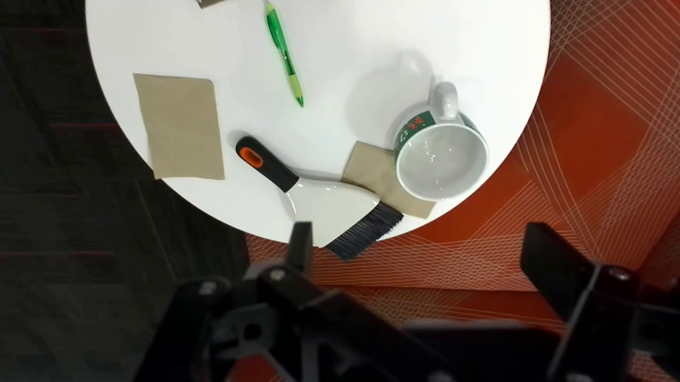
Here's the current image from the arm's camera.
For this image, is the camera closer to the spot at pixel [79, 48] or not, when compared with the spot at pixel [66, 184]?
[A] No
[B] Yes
B
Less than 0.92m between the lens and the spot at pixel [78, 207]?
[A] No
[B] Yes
A
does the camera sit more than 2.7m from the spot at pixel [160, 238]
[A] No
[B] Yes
A
